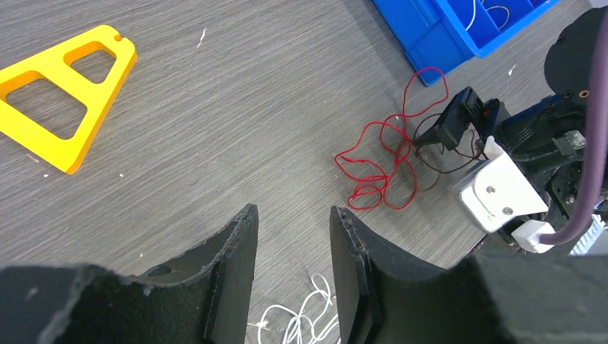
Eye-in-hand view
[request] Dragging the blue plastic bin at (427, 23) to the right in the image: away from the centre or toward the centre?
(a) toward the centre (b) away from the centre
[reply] b
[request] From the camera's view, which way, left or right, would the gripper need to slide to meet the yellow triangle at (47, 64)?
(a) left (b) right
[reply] a
